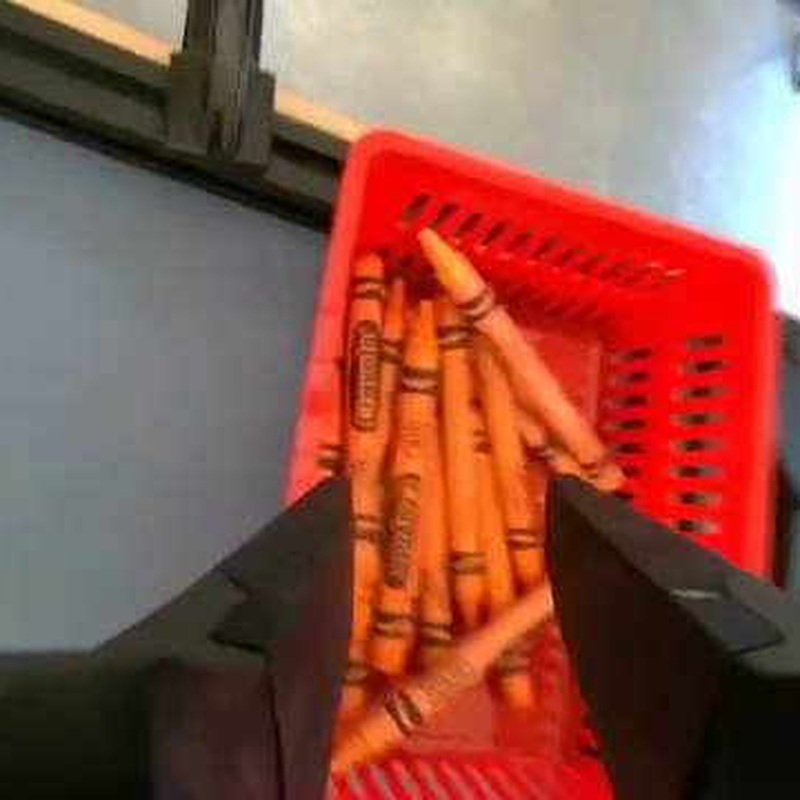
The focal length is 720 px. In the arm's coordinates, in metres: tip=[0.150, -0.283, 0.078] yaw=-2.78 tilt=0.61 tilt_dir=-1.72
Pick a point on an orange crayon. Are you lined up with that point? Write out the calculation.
Orange crayon: pixel (416, 432)
Going straight down, the gripper lands at: (310, 518)
Error right in the image ≈ 0.019 m
Error up in the image ≈ 0.020 m
Image right, in the arm's axes = (cos(yaw), sin(yaw)) = (cos(-2.78), sin(-2.78)) = (-0.935, -0.354)
Image up, in the arm's axes = (-sin(yaw), cos(yaw)) = (0.354, -0.935)
Move = error right × image right + error up × image up = 0.019 × (-0.935, -0.354) + 0.020 × (0.354, -0.935) = (-0.011, -0.025) m
Target = tip + move = (0.150, -0.283) + (-0.011, -0.025) = (0.139, -0.308) m
Length of the move = √((-0.011)² + (-0.025)²) = 0.027 m
Lined up (within 0.02 m)? 0.027 ≥ 0.02, so no
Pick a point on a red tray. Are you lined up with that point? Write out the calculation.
Red tray: pixel (638, 298)
Going straight down, the gripper lands at: (310, 518)
Error right in the image ≈ 0.083 m
Error up in the image ≈ 0.059 m
Image right, in the arm's axes = (cos(yaw), sin(yaw)) = (cos(-2.78), sin(-2.78)) = (-0.935, -0.354)
Image up, in the arm's axes = (-sin(yaw), cos(yaw)) = (0.354, -0.935)
Move = error right × image right + error up × image up = 0.083 × (-0.935, -0.354) + 0.059 × (0.354, -0.935) = (-0.057, -0.085) m
Target = tip + move = (0.150, -0.283) + (-0.057, -0.085) = (0.093, -0.368) m
Length of the move = √((-0.057)² + (-0.085)²) = 0.102 m
Lined up (within 0.02 m)? 0.102 ≥ 0.02, so no
